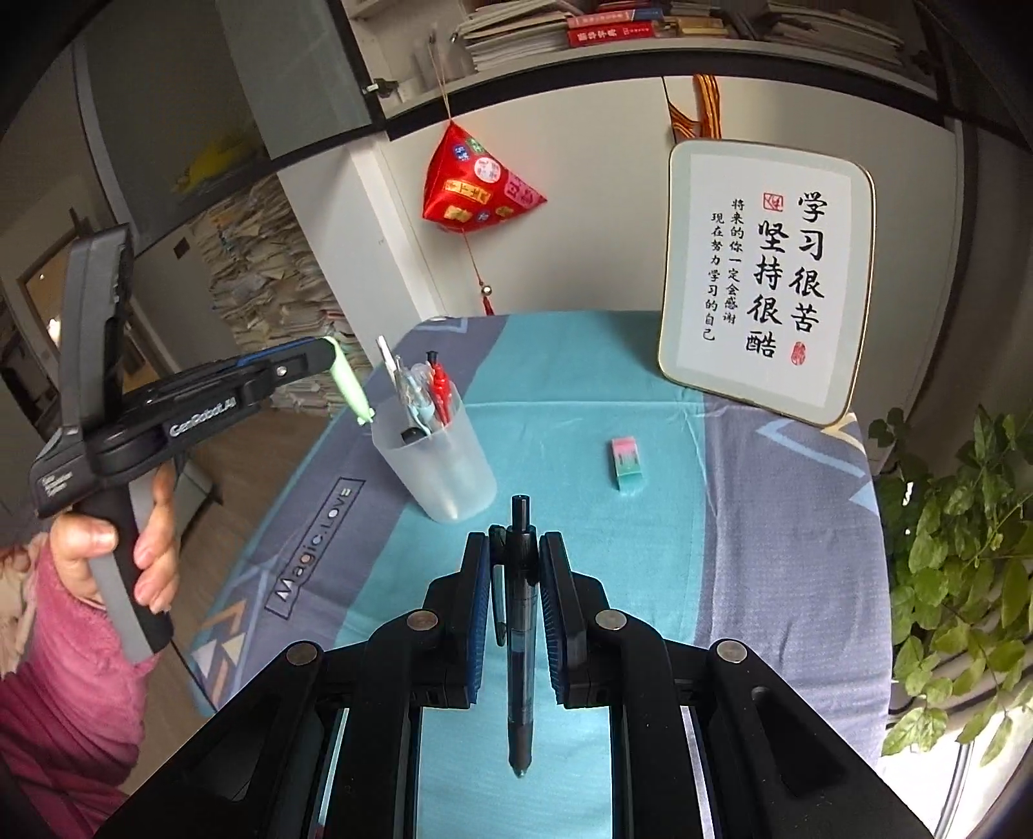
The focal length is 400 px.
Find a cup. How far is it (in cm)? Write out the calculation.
Position in the image: (443, 470)
Edges: (394, 472), (476, 437)
Size in the image = √((476 - 394)² + (472 - 437)²) = 89 px
True size ≈ 6.4 cm
Depth = focal length · true size / size in the image = 400 · 6.4 / 89 = 28.8 cm
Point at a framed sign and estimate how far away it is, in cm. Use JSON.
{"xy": [773, 231], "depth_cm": 24.7}
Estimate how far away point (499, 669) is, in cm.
22.6
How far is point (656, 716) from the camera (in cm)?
4.8
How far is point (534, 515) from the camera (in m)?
0.305
